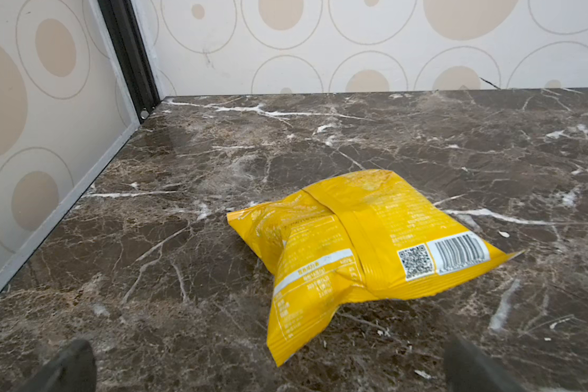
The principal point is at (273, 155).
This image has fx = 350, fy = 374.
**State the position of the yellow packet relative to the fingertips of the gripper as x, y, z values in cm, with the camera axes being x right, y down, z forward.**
(4.5, -1.0, 9.4)

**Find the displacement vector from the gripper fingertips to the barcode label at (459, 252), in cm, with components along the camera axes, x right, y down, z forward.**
(10.0, -0.5, 9.1)

